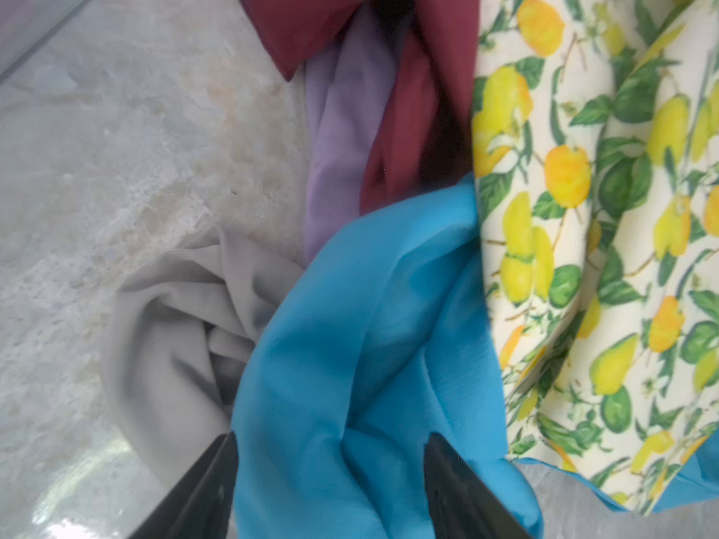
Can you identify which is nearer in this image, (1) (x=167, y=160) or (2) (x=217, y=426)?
(2) (x=217, y=426)

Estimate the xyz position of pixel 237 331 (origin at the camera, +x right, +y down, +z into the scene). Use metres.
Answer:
(-0.059, 0.028, 0.139)

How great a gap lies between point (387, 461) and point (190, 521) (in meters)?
0.073

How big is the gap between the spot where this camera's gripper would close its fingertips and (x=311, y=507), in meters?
0.023

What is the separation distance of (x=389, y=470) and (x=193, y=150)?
173 millimetres

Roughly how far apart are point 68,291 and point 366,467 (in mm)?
152

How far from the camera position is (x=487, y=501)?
0.221 ft

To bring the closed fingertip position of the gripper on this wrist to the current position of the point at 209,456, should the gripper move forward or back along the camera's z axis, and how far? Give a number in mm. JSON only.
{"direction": "back", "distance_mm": 17}

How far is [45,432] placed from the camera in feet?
0.389

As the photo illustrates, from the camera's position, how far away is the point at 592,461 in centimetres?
13.6

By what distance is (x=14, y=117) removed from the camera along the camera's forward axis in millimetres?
127

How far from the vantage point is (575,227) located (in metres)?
0.128

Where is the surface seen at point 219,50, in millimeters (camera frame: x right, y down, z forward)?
(-82, -119, 171)

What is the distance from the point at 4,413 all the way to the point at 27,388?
0.012 metres

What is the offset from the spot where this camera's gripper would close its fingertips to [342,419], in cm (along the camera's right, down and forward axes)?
(0.3, 0.2, 2.4)

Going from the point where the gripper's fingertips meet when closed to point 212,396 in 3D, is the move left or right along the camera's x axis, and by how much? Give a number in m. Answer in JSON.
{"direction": "left", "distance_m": 0.057}

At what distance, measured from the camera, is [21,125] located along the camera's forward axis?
5.02 inches

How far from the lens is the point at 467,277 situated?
0.384ft

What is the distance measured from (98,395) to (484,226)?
7.07 inches

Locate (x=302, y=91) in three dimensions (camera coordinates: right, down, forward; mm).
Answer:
(-37, -105, 190)

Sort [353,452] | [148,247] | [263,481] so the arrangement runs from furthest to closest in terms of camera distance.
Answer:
[148,247] → [353,452] → [263,481]

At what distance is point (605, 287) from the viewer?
0.125 metres

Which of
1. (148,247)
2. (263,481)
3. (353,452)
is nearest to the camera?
(263,481)

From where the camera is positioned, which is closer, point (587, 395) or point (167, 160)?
point (587, 395)

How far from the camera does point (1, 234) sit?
0.393 ft

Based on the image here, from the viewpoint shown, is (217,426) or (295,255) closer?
(217,426)

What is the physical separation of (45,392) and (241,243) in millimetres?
106
